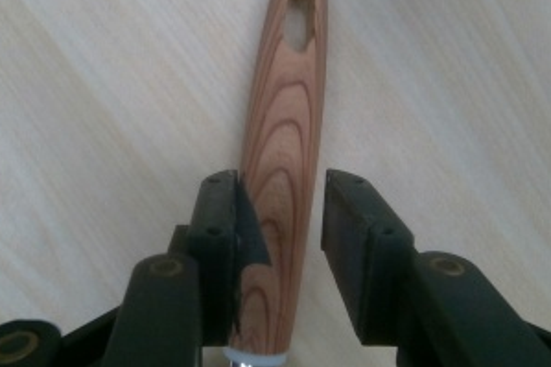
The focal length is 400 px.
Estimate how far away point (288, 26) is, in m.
0.129
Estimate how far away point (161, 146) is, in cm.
13.2
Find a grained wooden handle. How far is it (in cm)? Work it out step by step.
Location: (286, 96)
Opposite edges: (243, 154), (315, 163)
Size in pixels = √((315 − 243)² + (163 − 154)²) = 73 px
True size ≈ 2.3 cm
Depth = focal length × true size ÷ size in pixels = 400 × 2.3 ÷ 73 = 12.6 cm
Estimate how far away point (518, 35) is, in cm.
13.3
